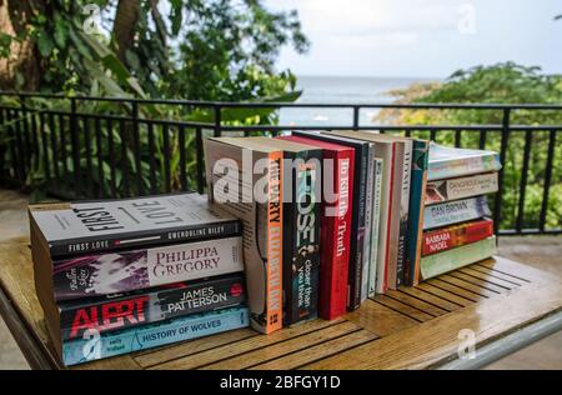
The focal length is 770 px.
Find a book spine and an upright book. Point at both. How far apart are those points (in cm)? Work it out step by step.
Book spine: pixel (141, 238), depth ≈ 75.4 cm
Upright book: pixel (257, 213), depth ≈ 77.4 cm
Gap across the image ≈ 11.5 cm
Depth gap = 77.4 - 75.4 = 2.0 cm
Straight-line distance = sqrt(gap across the image^2 + depth gap^2) = sqrt(11.5^2 + 2.0^2) = 11.7 cm
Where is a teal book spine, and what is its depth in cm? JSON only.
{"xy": [152, 335], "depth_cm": 75.8}
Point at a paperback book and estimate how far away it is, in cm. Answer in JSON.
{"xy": [126, 224], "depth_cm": 78.8}
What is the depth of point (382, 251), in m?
0.880
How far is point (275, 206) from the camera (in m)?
0.769
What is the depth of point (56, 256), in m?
0.720
